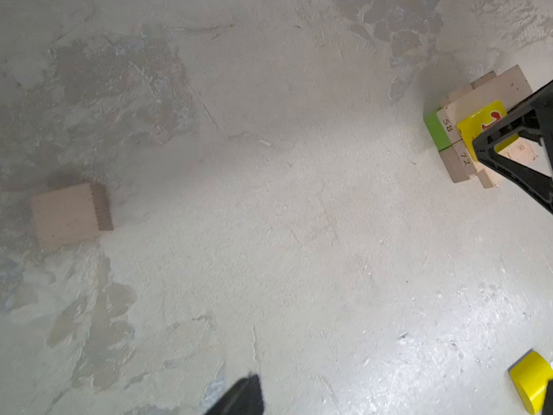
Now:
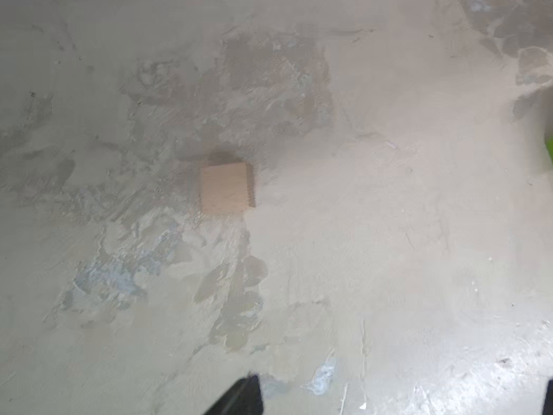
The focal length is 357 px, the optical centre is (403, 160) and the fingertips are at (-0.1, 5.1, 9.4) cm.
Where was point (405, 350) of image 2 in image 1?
[302, 347]
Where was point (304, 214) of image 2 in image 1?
[172, 228]
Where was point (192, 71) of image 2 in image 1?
[14, 88]
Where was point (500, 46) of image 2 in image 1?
[371, 32]
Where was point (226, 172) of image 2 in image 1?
[64, 196]
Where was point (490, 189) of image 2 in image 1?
[374, 173]
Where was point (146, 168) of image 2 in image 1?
out of view
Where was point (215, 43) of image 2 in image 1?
[40, 53]
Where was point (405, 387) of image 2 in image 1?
[305, 384]
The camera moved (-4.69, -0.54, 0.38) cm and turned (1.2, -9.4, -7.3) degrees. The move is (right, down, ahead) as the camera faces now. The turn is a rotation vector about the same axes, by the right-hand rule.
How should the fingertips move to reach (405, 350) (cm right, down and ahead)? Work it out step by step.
Same point in image 1: (302, 347)
Lens distortion: small
Corrected for the turn = (302, 347) rotated by (-1.2, 9.4, 7.3) degrees = (340, 339)
Shift in x = 340 − 405 = -65 px
Pixels from centre = 340 − 403 = -63 px
Depth = (focal length × move right − pixels from centre × move ahead) ÷ shift = (357 × (-4.69) − (-63) × 0.38) ÷ (-65) = (-1674.33 − (-23.94)) ÷ (-65) = -1650.39 ÷ (-65) = 25.4 cm
Right of the camera ≈ 0.2 cm
Down from the camera ≈ 12.7 cm
From the fingertips = (right, down, depth) − fingertips = (0.2, 12.7, 25.4) − (-0.1, 5.1, 9.4) = (0.3, 7.6, 16.0) cm
Is that point where the fingertips would close? no
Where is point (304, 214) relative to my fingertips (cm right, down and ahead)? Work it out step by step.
Same point in image 1: (172, 228)
Lens distortion: small
Corrected for the turn = (172, 228) rotated by (-1.2, 9.4, 7.3) degrees = (241, 206)
Shift in x = 241 − 304 = -63 px
Pixels from centre = 241 − 403 = -162 px
Depth = (focal length × move right − pixels from centre × move ahead) ÷ shift = (357 × (-4.69) − (-162) × 0.38) ÷ (-63) = (-1674.33 − (-61.56)) ÷ (-63) = -1612.77 ÷ (-63) = 25.6 cm
Right of the camera ≈ -7.1 cm
Down from the camera ≈ 3.7 cm
From the fingertips = (right, down, depth) − fingertips = (-7.1, 3.7, 25.6) − (-0.1, 5.1, 9.4) = (-7.0, -1.4, 16.2) cm
Is that point where the fingertips would close? no
